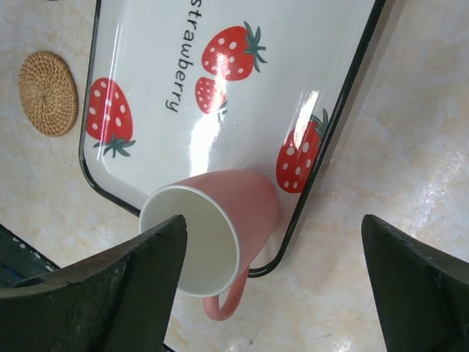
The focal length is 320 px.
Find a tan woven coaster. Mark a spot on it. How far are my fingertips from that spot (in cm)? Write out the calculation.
Where the fingertips would meet: pixel (273, 222), depth ~ 14.9 cm
Tan woven coaster: pixel (47, 93), depth ~ 37.7 cm
Ahead = object depth - fingertip depth = 37.7 - 14.9 = 22.8 cm
Right of the fingertips ~ -27.8 cm
Down from the fingertips ~ -12.2 cm
Total distance = sqrt(ahead**2 + right**2 + down**2) = sqrt(22.8**2 + (-27.8)**2 + (-12.2)**2) = 38.0 cm
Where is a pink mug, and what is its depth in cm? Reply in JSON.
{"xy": [224, 201], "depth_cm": 20.8}
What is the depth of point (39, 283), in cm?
7.3
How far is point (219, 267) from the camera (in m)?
0.233
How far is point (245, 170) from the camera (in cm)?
29.2
